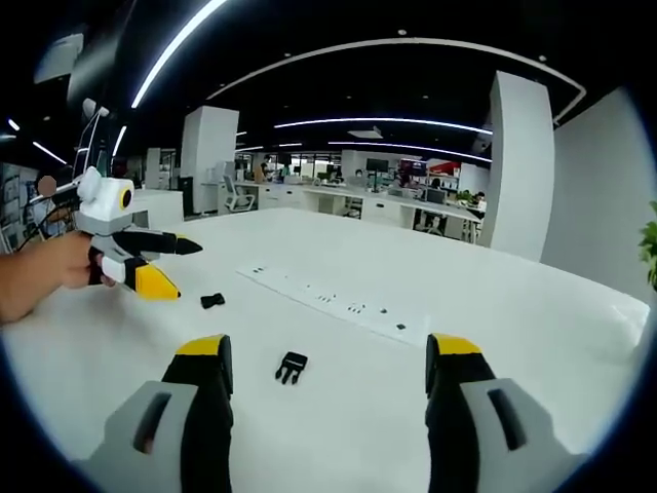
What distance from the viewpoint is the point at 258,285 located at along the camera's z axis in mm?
294

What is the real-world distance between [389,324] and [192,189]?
16.539 ft

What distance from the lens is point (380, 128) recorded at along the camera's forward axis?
443.7 centimetres

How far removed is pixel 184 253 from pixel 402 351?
0.32m

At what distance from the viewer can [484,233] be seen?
2062mm

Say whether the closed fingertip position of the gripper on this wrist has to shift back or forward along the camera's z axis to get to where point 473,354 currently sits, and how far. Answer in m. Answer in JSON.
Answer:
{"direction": "back", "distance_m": 0.059}

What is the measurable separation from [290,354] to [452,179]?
534.5 cm

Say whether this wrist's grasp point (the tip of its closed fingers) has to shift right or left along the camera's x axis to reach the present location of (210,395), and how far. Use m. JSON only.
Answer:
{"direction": "left", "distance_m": 0.054}

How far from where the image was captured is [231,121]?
4225 mm

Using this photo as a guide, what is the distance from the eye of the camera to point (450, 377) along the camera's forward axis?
0.202 feet

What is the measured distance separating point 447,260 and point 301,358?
1.402ft

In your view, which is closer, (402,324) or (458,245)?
(402,324)

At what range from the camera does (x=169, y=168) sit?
4.47 meters

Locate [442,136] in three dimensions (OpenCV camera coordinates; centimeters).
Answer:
(271.4, -253.9, 406.2)

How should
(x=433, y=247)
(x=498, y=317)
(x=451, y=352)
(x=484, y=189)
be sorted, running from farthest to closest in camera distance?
(x=484, y=189) > (x=433, y=247) > (x=498, y=317) > (x=451, y=352)

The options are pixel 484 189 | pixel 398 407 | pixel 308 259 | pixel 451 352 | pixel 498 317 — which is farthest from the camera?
pixel 484 189

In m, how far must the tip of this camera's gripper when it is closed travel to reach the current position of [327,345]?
0.08

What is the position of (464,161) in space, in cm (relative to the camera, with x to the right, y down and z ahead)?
(329.1, -197.7, 412.6)

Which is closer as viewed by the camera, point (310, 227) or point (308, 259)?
point (308, 259)

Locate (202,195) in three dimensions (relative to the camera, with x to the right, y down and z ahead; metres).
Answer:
(-2.739, -1.064, 4.074)

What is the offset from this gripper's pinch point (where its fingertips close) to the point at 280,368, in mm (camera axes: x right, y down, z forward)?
(-50, 47, 26)

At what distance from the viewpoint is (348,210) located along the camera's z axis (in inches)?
130.46

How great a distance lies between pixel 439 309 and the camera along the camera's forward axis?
0.26 metres

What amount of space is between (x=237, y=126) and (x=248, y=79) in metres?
1.83

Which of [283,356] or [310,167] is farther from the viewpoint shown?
[310,167]

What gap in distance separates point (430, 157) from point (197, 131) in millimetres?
5453

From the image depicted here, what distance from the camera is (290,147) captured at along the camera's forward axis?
4973 mm
